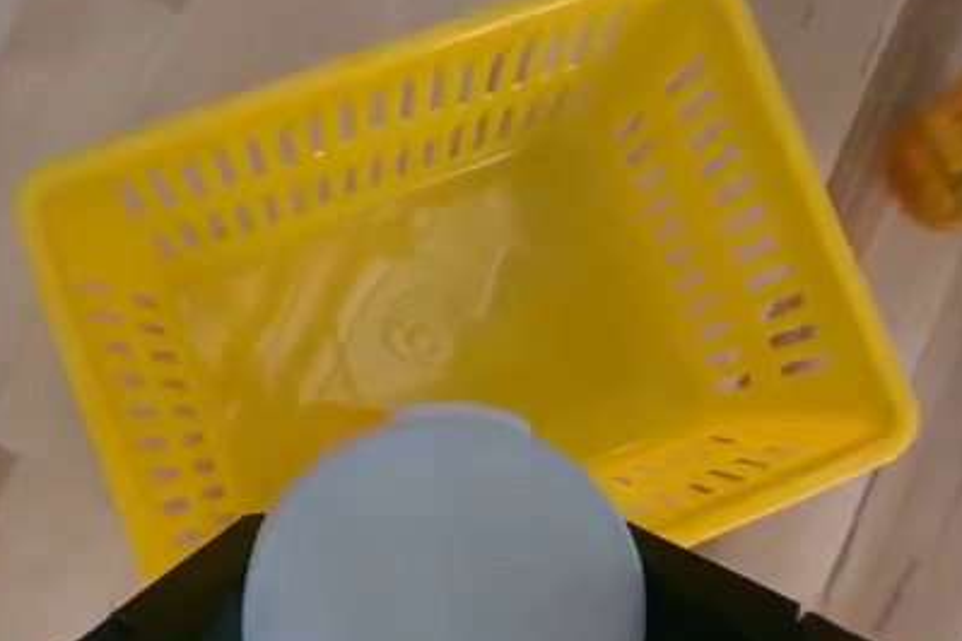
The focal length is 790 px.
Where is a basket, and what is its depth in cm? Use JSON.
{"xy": [497, 218], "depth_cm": 21.0}
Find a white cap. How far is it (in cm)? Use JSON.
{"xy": [444, 591], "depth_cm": 8.4}
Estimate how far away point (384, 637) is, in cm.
8.3
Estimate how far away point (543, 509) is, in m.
0.085
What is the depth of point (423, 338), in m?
0.207
